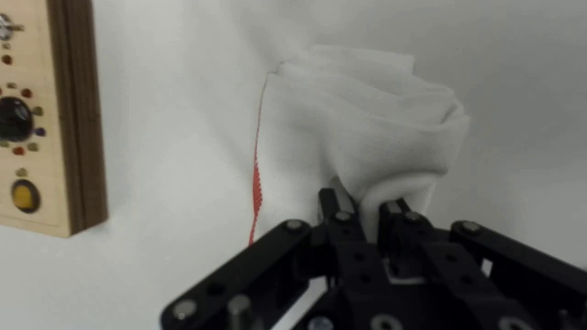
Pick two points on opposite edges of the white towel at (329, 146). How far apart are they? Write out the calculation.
Physical size ≈ 9.6 cm
Endpoints: (257, 141), (456, 155)
Size in pixels = √((456 - 257)² + (155 - 141)²) = 199 px
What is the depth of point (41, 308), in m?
0.292
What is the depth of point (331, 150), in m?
0.160
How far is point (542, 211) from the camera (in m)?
0.169
